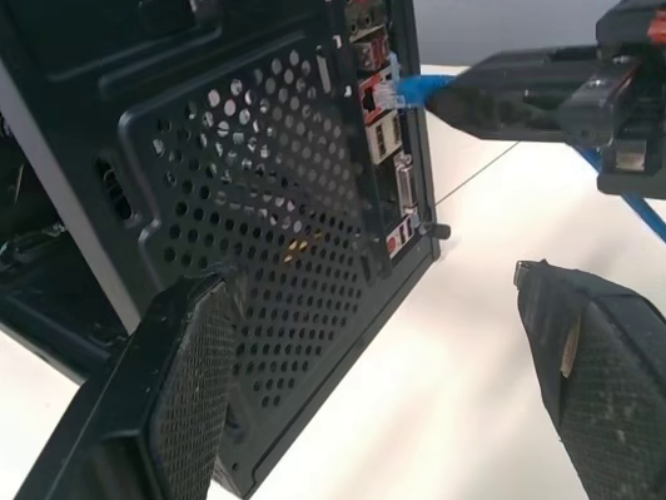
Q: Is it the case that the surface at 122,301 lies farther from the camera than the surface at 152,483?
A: yep
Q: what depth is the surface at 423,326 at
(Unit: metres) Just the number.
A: 0.280
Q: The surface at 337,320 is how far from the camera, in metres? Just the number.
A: 0.247
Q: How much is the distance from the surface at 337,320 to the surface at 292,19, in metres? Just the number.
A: 0.139
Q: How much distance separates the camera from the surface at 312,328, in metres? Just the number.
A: 0.232
